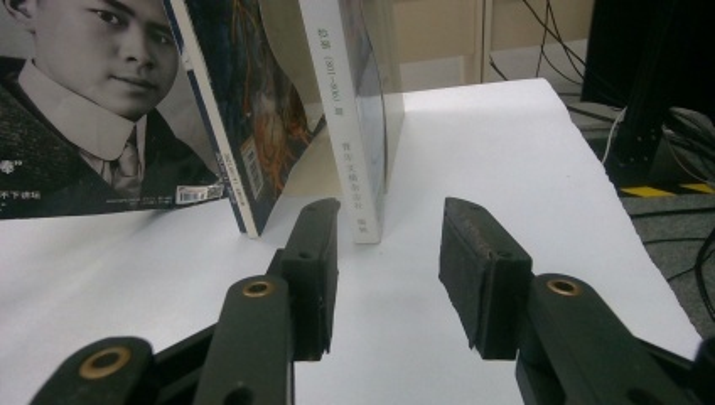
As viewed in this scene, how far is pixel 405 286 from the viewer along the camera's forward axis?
7.89 inches

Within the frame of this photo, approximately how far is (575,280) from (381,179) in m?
0.178

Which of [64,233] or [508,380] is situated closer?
[508,380]

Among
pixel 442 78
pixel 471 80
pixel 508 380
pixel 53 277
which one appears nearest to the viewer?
pixel 508 380

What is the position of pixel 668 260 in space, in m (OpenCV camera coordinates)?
(0.827, 0.152, 0.967)

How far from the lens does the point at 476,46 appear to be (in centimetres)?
145.3

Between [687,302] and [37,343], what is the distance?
1.193 meters

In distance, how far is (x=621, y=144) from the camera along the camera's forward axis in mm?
1243

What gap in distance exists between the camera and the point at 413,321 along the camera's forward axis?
7.20 inches

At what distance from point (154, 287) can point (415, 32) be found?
145.2cm

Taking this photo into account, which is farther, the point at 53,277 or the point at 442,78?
the point at 442,78

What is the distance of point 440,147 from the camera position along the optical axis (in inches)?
12.05

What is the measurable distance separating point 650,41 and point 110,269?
139.6 cm

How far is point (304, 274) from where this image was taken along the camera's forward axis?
0.243 feet

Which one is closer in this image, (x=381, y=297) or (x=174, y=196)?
(x=381, y=297)

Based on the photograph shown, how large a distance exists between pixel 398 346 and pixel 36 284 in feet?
0.846

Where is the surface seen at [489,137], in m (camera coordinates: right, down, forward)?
(0.110, -0.055, 0.305)

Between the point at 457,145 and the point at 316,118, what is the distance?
0.139m

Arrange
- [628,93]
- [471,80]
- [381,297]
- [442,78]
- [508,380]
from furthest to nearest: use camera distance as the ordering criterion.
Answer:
[442,78] > [471,80] > [628,93] > [381,297] > [508,380]

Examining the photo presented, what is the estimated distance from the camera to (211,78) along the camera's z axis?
188mm

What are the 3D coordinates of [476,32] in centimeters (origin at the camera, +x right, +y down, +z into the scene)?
(46.3, -66.4, 142.2)

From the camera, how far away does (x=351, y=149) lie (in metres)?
0.189

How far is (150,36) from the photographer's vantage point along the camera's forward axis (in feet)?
0.801
